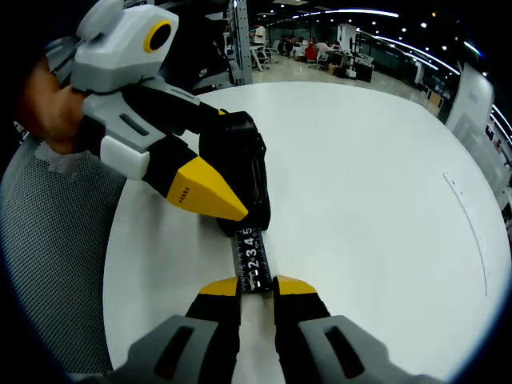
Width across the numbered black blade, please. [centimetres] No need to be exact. 2 cm
